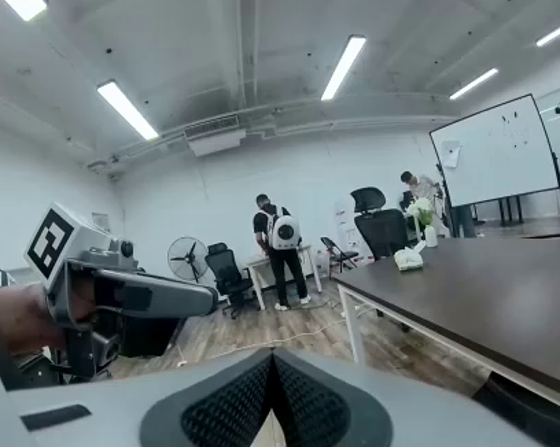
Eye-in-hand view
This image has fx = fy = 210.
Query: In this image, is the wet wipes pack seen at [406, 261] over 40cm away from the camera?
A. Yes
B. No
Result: A
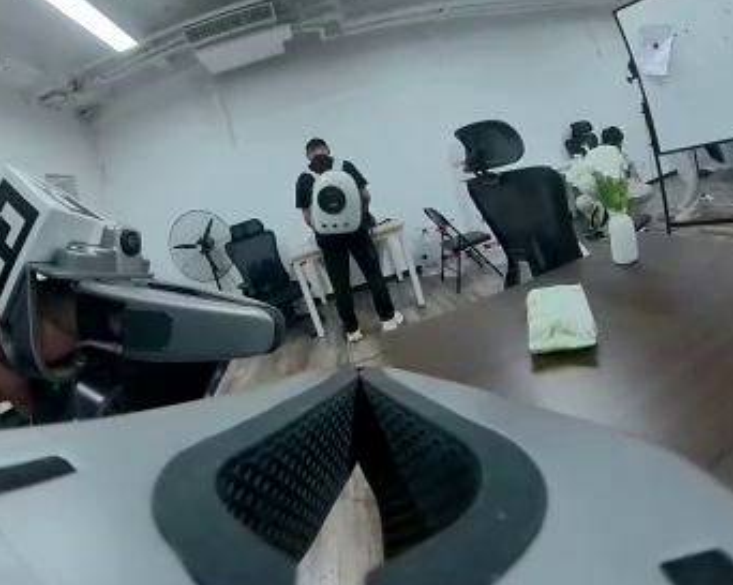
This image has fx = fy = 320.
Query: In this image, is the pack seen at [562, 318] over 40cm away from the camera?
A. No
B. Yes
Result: B
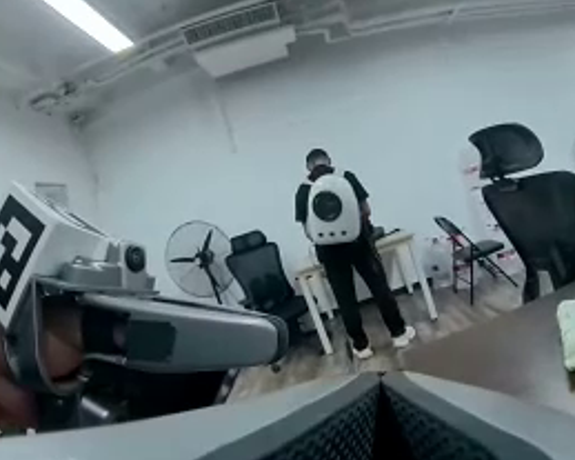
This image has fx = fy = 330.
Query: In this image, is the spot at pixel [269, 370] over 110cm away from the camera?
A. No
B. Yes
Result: B
